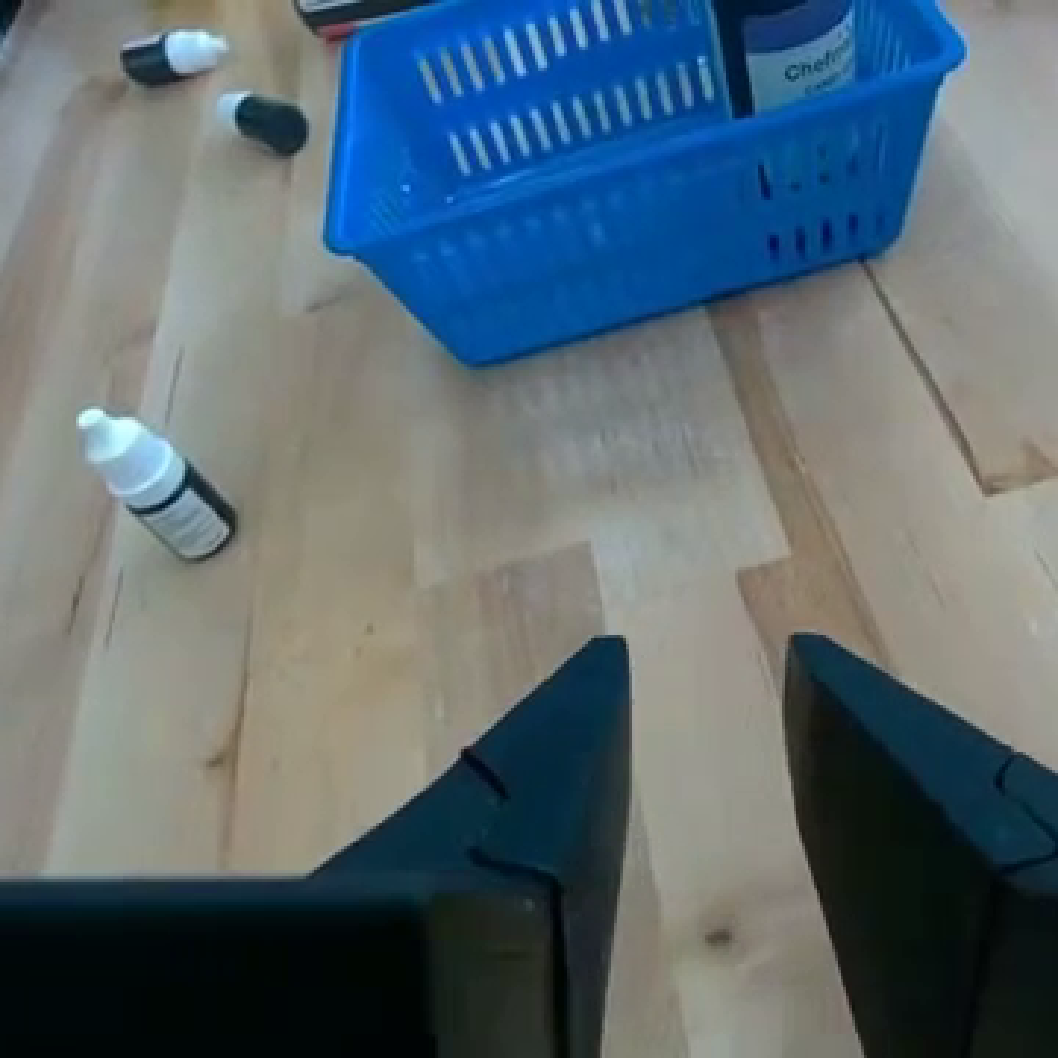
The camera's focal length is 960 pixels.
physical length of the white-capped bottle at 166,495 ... 1.8 inches
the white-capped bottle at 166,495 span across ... 0.7 inches
